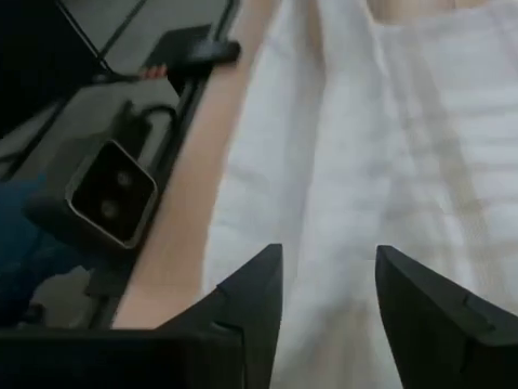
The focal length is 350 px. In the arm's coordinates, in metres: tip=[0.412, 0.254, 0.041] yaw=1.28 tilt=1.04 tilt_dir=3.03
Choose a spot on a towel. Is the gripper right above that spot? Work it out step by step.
Towel: pixel (470, 141)
Spot straight below the gripper: (354, 303)
Gap right in the image ~ 0.065 m
Gap up in the image ~ 0.079 m
Image right, in the arm's axes = (cos(yaw), sin(yaw)) = (cos(1.28), sin(1.28)) = (0.287, 0.958)
Image up, in the arm's axes = (-sin(yaw), cos(yaw)) = (-0.958, 0.287)
Move = gap right * image right + gap up * image up = 0.065 * (0.287, 0.958) + 0.079 * (-0.958, 0.287) = (-0.057, 0.085) m
New position = tip + move = (0.412, 0.254) + (-0.057, 0.085) = (0.355, 0.339) m
Distance to move = sqrt((-0.057)**2 + 0.085**2) = 0.102 m
Lined up (within 0.02 m)? 0.102 >= 0.02, so no
